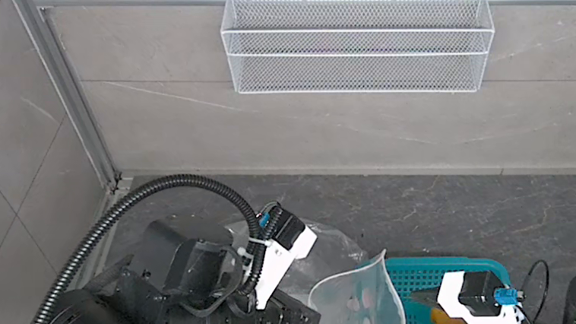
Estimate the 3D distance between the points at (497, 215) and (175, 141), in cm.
71.2
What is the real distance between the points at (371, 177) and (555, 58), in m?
0.442
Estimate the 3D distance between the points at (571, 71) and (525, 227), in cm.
32.0
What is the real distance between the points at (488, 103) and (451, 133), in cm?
9.6
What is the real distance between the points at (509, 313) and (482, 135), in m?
0.773
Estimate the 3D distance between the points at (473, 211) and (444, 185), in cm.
9.3
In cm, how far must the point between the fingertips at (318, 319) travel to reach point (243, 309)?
12.1
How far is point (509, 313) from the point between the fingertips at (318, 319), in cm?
21.8
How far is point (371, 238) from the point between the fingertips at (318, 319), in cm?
52.5
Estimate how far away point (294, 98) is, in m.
1.108
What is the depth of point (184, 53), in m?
1.042
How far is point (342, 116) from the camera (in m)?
1.172
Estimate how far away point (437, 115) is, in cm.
115.9
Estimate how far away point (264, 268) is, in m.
0.490
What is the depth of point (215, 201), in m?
1.186
